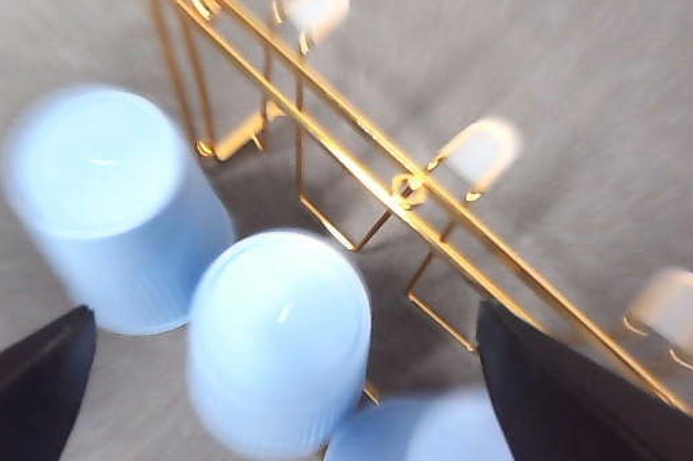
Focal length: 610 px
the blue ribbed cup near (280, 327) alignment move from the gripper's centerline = left 0.3 cm / down 3.8 cm
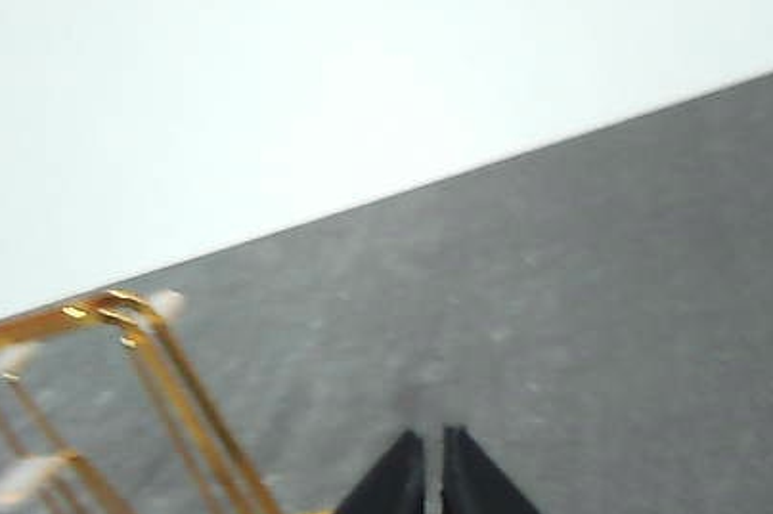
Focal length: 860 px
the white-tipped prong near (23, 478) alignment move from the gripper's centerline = left 13.3 cm / down 10.0 cm
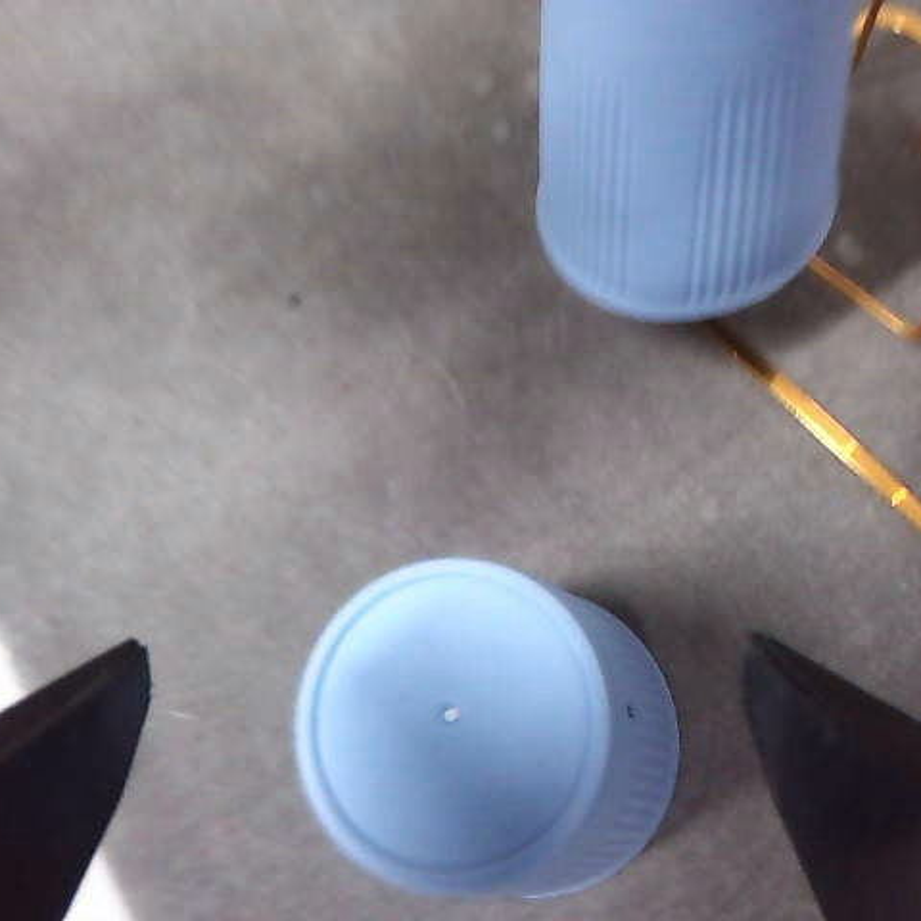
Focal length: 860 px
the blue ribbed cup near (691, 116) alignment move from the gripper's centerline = right 4.7 cm / up 7.3 cm
